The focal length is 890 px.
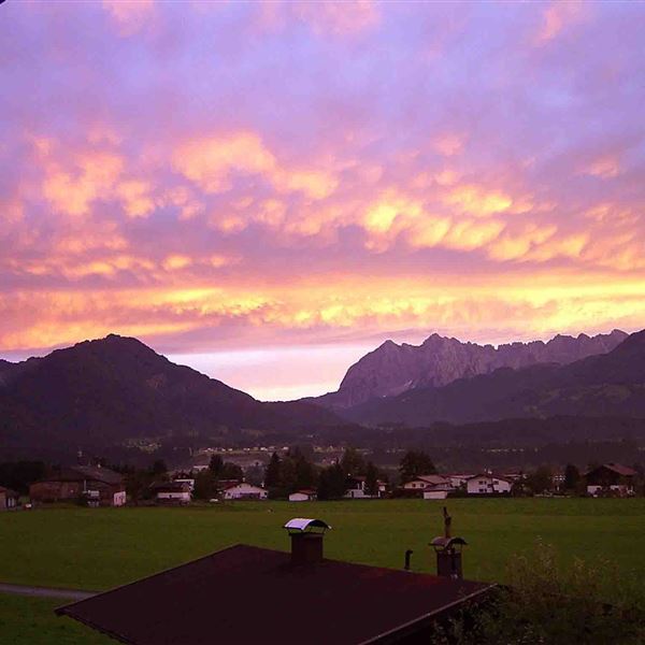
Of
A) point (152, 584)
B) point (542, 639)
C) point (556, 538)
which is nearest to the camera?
point (542, 639)

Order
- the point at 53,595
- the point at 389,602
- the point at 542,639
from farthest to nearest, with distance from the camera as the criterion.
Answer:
1. the point at 53,595
2. the point at 389,602
3. the point at 542,639

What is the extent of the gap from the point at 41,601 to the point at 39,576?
10012 mm

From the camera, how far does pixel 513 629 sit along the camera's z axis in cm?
1404

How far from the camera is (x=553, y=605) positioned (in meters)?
13.9

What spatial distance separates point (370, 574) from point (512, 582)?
13.6 ft

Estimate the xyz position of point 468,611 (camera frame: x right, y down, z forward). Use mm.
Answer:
(2549, 5051, 15555)

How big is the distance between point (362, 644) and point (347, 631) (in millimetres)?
695

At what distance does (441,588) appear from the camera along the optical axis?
54.6ft

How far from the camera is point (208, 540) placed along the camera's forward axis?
6181cm

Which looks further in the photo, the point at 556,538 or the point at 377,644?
the point at 556,538

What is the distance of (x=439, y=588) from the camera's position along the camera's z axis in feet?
54.7

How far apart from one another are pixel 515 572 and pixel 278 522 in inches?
2557

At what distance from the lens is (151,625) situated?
18156 millimetres

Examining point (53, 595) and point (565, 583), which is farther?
point (53, 595)

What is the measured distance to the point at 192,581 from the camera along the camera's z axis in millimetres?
20484

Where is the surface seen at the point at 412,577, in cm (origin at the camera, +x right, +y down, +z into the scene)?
(179, 509, 1772)

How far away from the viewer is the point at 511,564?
15047 millimetres

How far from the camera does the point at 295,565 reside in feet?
64.5

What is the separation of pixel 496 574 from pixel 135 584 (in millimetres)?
10042

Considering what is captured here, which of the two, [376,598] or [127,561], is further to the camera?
[127,561]

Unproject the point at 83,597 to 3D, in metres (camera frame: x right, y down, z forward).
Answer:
(-9.65, 11.08, 35.84)

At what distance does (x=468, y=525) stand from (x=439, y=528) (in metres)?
3.96
